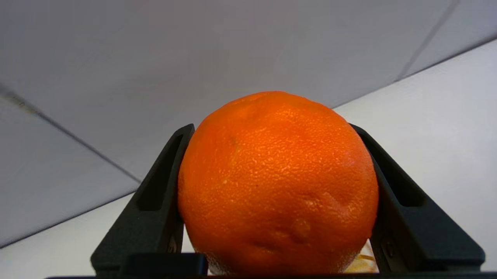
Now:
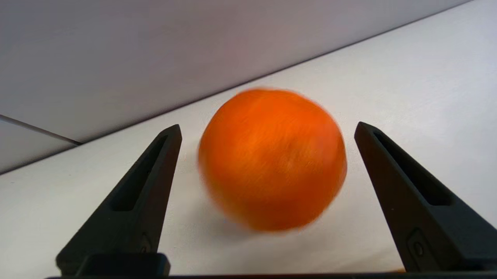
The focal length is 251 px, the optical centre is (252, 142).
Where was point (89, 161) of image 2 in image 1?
hidden
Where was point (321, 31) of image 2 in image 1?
hidden
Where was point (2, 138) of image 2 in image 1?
[117, 183]
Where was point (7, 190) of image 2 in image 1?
[107, 213]
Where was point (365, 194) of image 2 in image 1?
hidden
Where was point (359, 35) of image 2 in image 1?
hidden
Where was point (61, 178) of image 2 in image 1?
hidden
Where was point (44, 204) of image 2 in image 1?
hidden
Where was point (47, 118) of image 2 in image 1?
[138, 173]
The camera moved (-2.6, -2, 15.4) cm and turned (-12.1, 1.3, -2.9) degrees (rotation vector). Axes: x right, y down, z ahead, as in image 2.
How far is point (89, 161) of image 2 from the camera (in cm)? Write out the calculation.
Match in image 1: hidden, so can't triangulate
Depth by eye ≈ 17.8 cm
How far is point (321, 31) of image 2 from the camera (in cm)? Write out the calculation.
Match in image 1: hidden, so can't triangulate
Depth by eye ≈ 16.6 cm
